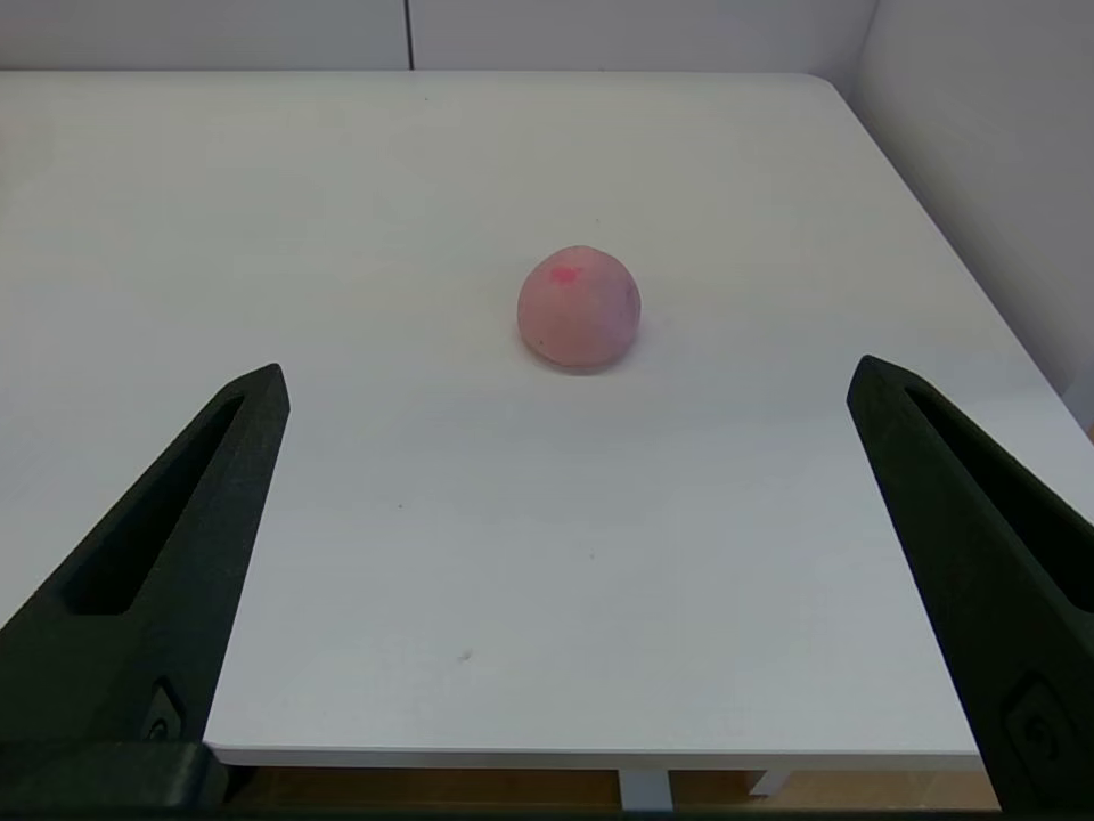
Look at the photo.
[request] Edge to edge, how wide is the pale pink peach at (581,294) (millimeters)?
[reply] 61 millimeters.
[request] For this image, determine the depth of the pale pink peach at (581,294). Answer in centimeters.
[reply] 35.8 centimeters.
